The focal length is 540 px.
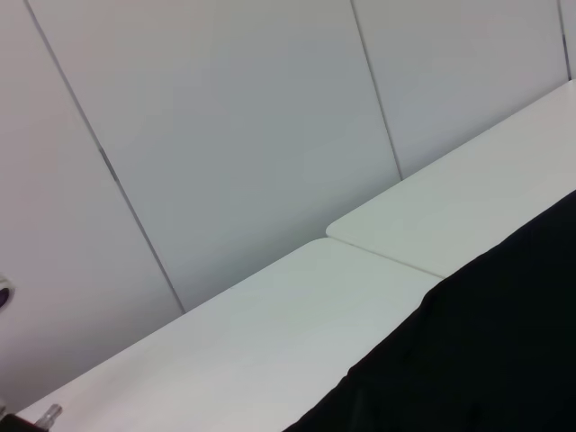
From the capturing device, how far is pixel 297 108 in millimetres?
778

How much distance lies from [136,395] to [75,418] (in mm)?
68

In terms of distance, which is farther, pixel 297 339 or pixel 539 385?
pixel 297 339

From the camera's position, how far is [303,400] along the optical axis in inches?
18.72

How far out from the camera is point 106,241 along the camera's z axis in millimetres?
719

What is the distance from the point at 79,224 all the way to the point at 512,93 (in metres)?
0.72

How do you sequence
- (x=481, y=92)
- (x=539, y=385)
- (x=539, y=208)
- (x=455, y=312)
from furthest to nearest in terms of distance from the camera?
(x=481, y=92) → (x=539, y=208) → (x=455, y=312) → (x=539, y=385)

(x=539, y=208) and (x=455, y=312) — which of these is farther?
(x=539, y=208)

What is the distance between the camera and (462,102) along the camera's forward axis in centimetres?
89.9

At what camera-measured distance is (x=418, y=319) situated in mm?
513

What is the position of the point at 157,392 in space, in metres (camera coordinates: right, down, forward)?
(-0.139, 0.180, 0.565)

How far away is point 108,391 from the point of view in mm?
602

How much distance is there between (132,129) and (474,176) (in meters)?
0.47

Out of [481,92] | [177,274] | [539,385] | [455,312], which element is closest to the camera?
[539,385]

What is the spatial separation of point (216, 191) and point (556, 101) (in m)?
0.60

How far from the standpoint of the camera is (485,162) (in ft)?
2.64

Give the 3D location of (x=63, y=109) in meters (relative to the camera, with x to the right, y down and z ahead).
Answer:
(-0.275, -0.130, 0.659)

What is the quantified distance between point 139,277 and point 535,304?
0.50m

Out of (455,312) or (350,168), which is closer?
(455,312)

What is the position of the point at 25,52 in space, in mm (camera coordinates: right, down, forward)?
(-305, -188, 628)

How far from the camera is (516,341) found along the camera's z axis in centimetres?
44.1

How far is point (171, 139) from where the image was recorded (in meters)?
0.72

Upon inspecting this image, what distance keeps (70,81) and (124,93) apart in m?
0.06
